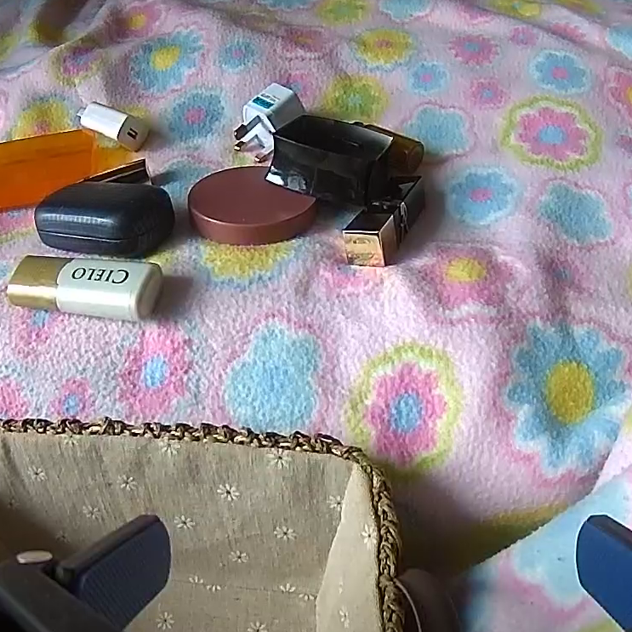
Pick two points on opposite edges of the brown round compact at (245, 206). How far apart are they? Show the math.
Physical span ≈ 7.0 cm
Opposite edges: (188, 214), (314, 198)
Span in the image = √((314 - 188)² + (214 - 198)²) = 127 px
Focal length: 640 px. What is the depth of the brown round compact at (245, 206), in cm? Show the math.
Depth = focal length × physical span / span in the image = 640 × 7.0 / 127 = 35.3 cm
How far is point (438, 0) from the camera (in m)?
0.485
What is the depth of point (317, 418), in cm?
27.1
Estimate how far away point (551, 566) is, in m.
0.192
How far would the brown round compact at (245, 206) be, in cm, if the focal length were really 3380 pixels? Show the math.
Depth = focal length × physical span / span in the image = 3380 × 7.0 / 127 = 186.3 cm
